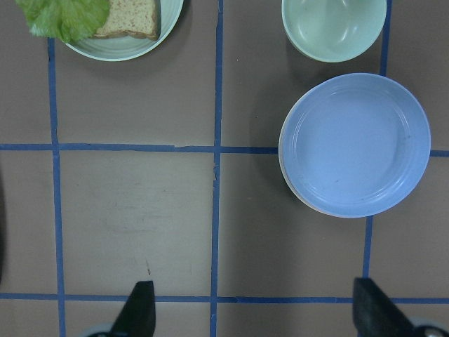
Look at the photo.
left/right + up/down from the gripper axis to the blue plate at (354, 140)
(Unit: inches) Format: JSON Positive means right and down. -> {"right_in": 7.0, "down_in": -2.5}
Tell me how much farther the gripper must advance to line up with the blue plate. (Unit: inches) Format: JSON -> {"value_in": 13.4}
